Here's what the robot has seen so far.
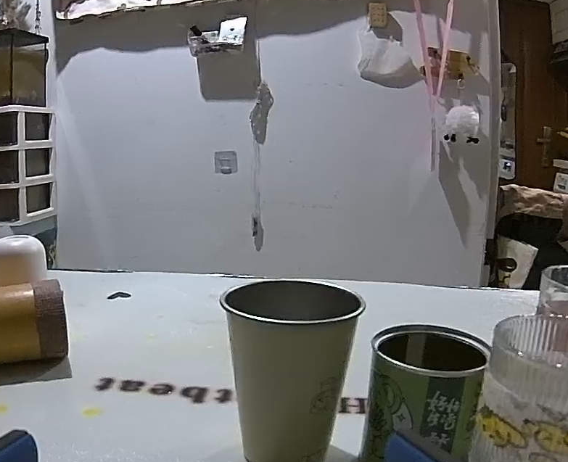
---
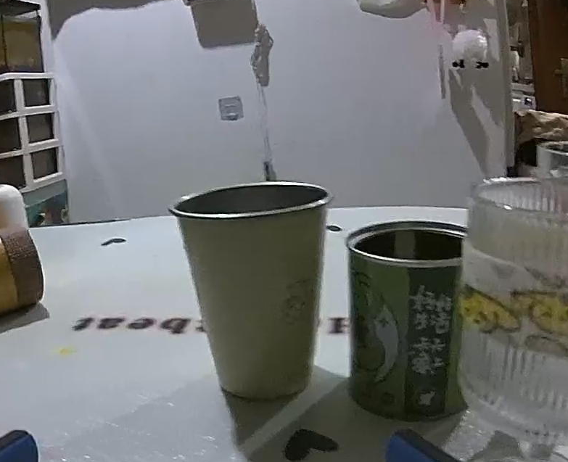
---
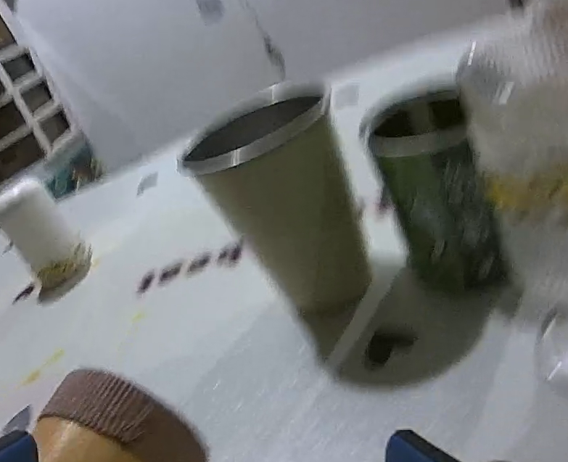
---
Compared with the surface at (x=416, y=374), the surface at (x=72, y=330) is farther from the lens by 18 cm.
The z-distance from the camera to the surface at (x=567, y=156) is 13 cm.
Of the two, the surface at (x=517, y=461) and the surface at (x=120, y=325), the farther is the surface at (x=120, y=325).
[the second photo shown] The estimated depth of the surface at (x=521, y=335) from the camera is 15 cm.
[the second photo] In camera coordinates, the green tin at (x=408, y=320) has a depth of 24 cm.
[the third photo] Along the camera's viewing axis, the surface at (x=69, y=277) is 50 cm out.
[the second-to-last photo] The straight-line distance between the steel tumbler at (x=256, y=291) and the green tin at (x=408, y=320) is 7 cm.
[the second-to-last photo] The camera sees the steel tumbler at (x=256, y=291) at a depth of 26 cm.
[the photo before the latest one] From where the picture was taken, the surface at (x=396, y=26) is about 119 cm away.
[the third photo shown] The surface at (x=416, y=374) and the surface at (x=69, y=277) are 38 cm apart.
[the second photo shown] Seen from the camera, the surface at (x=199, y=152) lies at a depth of 133 cm.
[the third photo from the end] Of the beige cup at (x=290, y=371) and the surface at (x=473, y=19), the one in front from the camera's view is the beige cup at (x=290, y=371).
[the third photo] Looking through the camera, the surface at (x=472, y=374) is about 21 cm away.
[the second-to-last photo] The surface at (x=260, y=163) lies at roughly 132 cm from the camera.
